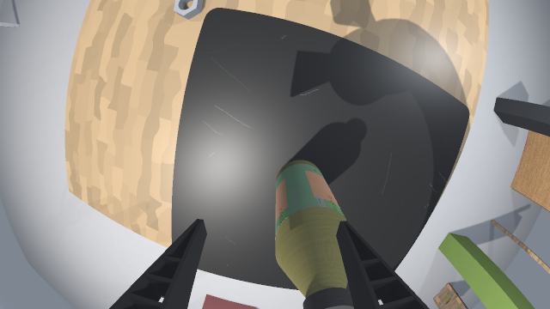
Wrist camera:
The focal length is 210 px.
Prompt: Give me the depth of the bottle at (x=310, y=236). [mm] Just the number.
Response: 125

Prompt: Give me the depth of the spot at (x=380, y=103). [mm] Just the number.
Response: 239

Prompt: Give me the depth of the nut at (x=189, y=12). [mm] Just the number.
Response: 192

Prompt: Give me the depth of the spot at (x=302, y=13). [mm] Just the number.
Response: 208

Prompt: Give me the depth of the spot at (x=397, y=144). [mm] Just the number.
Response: 254

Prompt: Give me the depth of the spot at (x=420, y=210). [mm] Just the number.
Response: 287

